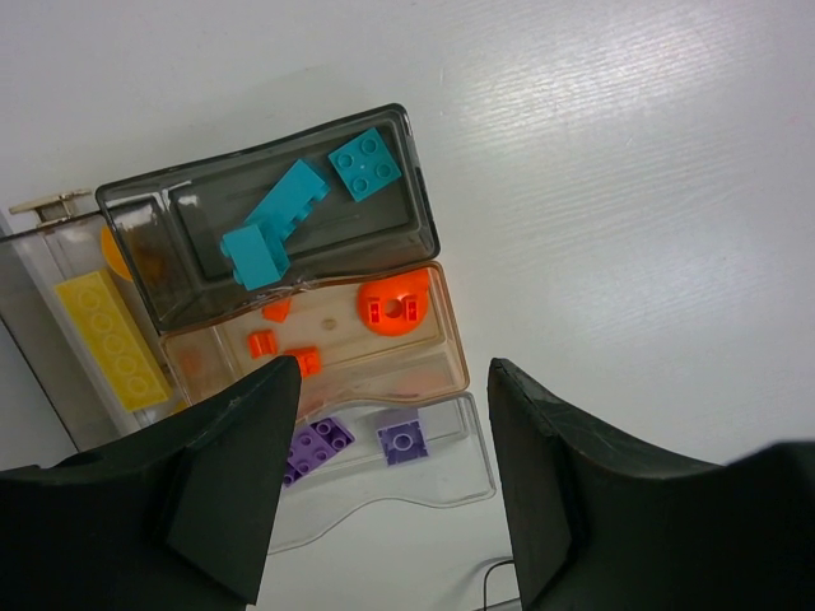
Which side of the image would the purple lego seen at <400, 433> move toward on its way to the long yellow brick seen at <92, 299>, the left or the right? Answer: left
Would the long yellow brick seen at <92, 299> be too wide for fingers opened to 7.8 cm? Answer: no
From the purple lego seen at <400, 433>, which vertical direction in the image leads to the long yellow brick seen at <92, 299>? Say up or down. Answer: up
